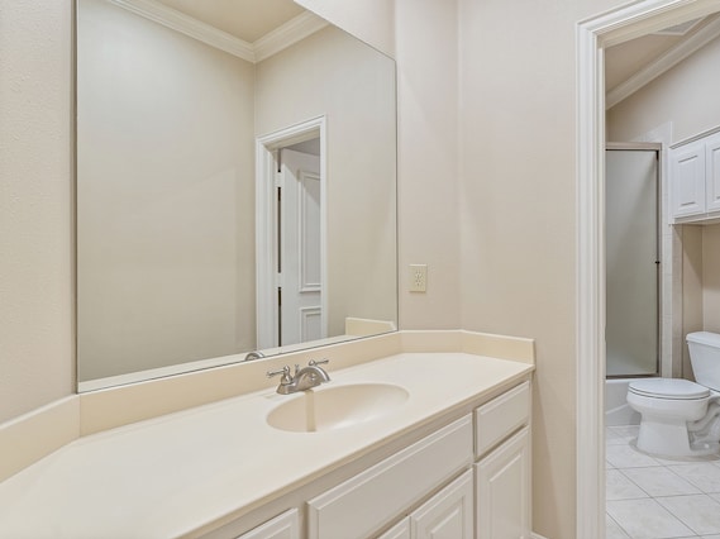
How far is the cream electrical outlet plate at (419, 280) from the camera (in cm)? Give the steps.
Opposite edges: (418, 264), (418, 292)
True span ≈ 12.7 cm
Apparent span = 292 − 264 = 28 px
Focal length ≈ 400 px
Distance from the camera = focal length × true span ÷ apparent span = 400 × 12.7 ÷ 28 = 181.4 cm
